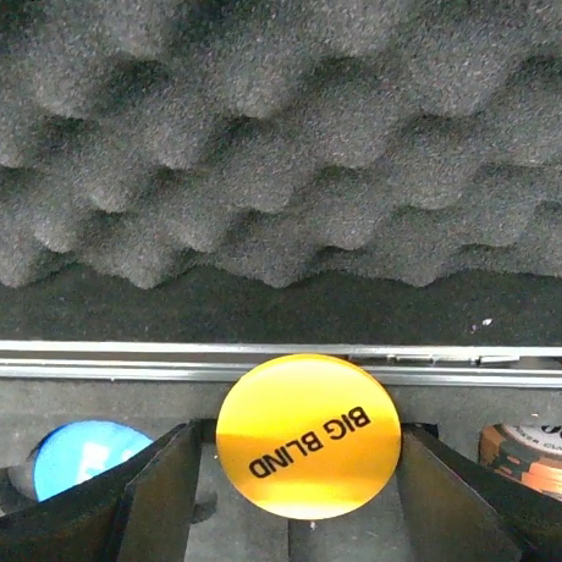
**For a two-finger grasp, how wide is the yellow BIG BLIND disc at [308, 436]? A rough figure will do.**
The yellow BIG BLIND disc at [308, 436]: about 4 centimetres.

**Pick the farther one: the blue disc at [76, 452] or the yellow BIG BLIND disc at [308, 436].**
The blue disc lies farther out.

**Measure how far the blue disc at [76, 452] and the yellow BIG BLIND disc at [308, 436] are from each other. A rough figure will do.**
Just about 8 centimetres.

